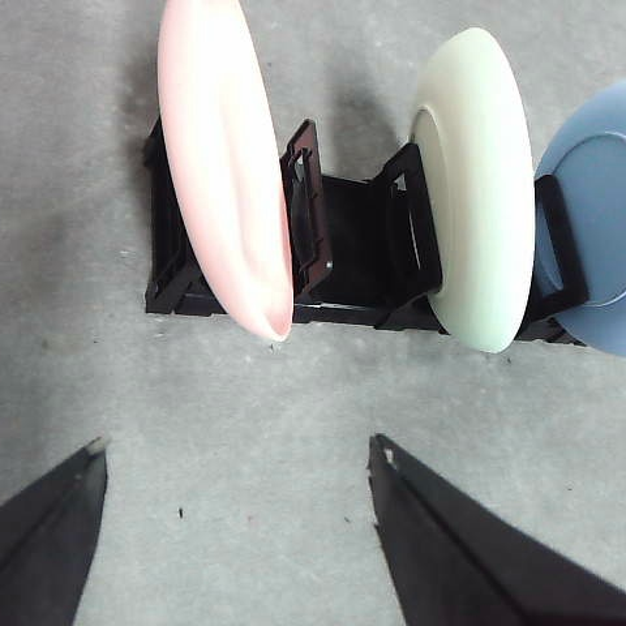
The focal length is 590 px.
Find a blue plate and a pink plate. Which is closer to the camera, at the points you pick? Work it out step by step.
Blue plate: at (596, 155), depth ≈ 40.8 cm
Pink plate: at (219, 136), depth ≈ 24.1 cm
Comparison: 24.1 < 40.8
Closer: pink plate
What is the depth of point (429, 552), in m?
0.09
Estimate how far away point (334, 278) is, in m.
0.42
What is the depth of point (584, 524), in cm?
45.4
